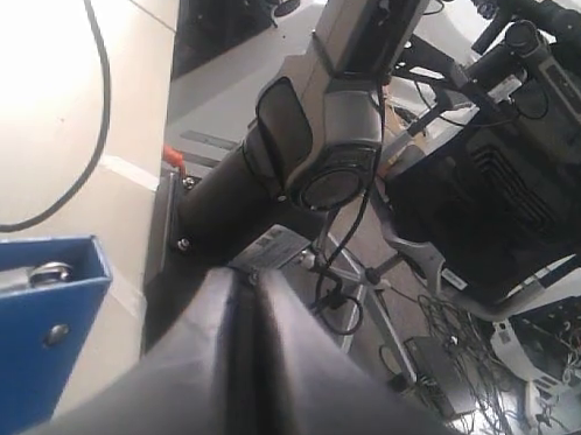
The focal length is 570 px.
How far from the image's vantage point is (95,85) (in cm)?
54.3

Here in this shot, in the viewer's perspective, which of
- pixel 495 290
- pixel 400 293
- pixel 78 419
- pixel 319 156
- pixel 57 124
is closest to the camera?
pixel 78 419

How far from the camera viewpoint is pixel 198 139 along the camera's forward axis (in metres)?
1.532

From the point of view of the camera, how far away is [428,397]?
227.7 cm

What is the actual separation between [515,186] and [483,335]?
4.729ft

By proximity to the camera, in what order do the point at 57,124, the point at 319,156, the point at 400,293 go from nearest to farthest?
the point at 319,156 < the point at 57,124 < the point at 400,293

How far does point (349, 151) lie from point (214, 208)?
121 millimetres

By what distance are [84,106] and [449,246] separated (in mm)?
1532

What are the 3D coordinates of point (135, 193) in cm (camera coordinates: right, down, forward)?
(-13.4, -2.1, 49.2)

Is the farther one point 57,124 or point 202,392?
point 57,124

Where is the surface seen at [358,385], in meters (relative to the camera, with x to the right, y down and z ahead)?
(0.008, 0.021, 0.075)

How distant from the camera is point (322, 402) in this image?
69 mm

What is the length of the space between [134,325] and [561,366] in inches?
118.77

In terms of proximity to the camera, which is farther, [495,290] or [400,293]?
[400,293]

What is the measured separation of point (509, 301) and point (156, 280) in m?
1.613

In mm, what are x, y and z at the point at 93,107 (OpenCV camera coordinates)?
(-183, -102, 521)

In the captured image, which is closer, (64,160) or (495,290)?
(64,160)

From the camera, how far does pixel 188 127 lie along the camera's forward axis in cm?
151.9

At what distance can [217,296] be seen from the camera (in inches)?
3.94

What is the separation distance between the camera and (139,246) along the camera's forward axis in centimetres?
45.7

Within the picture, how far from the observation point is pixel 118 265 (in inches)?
16.93

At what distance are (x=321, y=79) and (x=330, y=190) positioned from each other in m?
0.078

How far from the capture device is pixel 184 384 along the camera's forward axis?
0.072m
